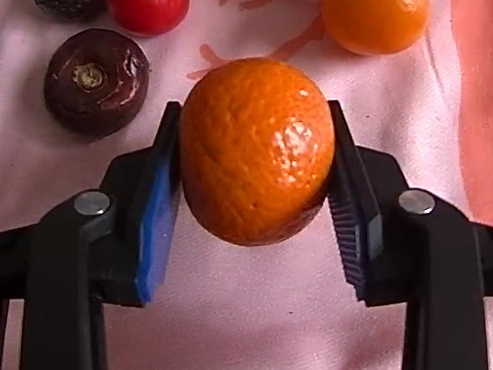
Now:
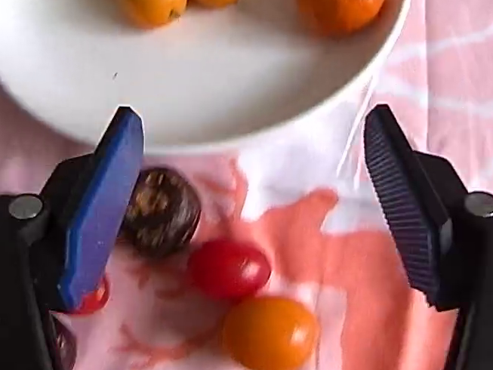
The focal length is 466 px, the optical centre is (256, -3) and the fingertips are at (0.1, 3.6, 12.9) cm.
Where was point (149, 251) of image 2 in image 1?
out of view
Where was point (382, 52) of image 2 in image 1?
out of view
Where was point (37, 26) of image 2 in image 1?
out of view
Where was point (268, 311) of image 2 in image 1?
out of view
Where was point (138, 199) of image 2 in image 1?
out of view
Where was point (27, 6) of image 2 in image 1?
out of view
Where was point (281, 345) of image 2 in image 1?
[391, 5]
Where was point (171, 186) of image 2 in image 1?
out of view
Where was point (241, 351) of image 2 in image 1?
[345, 24]
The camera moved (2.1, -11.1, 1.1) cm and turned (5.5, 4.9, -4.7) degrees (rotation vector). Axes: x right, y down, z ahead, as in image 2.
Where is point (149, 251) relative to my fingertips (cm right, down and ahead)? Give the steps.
In image 1: out of view, so can't triangulate
Estimated depth ≈ 17.2 cm
Right of the camera ≈ -4.5 cm
Down from the camera ≈ 10.7 cm
Offset = (right, down, depth) - fingertips = (-4.5, 10.7, 17.2) - (0.1, 3.6, 12.9) = (-4.6, 7.1, 4.3) cm
If I closed now, would that point be between the fingertips? no
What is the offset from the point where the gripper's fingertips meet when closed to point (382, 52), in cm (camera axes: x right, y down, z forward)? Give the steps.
In image 1: out of view, so can't triangulate
Estimated depth ≈ 20.9 cm
Right of the camera ≈ 5.8 cm
Down from the camera ≈ 2.5 cm
Offset = (right, down, depth) - fingertips = (5.8, 2.5, 20.9) - (0.1, 3.6, 12.9) = (5.7, -1.1, 8.0) cm
If I closed now, would that point be between the fingertips? no
